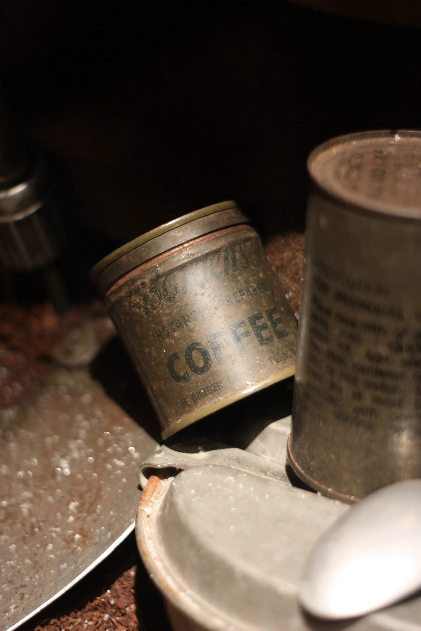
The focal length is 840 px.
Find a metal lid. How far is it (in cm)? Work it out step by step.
Position in the image: (163, 241)
Opposite edges: (90, 276), (235, 206)
Apparent size = √((235 - 90)² + (276 - 206)²) = 161 px
Real size ≈ 6.3 cm
Depth = focal length · real size / apparent size = 840 · 6.3 / 161 = 32.9 cm
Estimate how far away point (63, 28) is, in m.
0.39
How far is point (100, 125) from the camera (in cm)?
40.8
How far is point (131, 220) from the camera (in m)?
0.43
